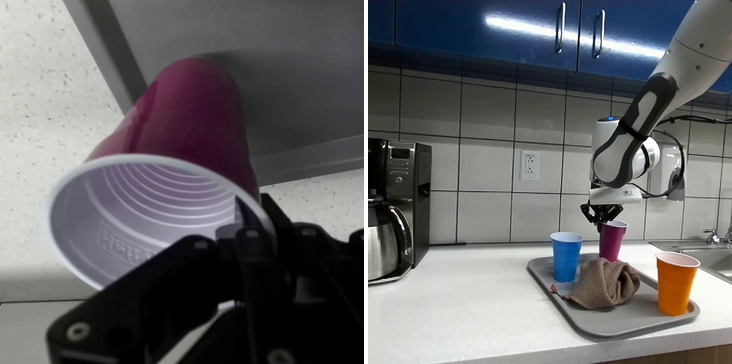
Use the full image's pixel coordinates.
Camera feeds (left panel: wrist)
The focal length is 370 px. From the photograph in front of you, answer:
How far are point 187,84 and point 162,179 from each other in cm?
5.4

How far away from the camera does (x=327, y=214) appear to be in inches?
13.60

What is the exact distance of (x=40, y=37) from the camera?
0.810 feet

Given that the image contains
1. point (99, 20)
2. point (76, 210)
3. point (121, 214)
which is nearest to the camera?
point (76, 210)

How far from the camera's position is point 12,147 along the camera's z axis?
1.040 feet

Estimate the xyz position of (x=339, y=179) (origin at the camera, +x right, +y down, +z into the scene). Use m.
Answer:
(0.136, -0.002, 0.314)

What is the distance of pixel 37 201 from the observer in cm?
36.5

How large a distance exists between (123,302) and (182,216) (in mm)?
112

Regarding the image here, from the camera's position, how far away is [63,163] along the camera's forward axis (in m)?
0.326

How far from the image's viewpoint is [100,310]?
92 millimetres

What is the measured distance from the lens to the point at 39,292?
1.613 ft

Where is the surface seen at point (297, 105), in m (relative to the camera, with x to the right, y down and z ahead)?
(0.084, -0.055, 0.265)

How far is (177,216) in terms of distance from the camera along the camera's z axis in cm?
20.5

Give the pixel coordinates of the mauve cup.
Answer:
[191,112]

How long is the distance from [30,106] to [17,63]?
0.117 ft

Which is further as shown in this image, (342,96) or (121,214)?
(342,96)

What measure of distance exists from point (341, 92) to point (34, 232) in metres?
0.328

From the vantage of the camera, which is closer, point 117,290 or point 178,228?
point 117,290
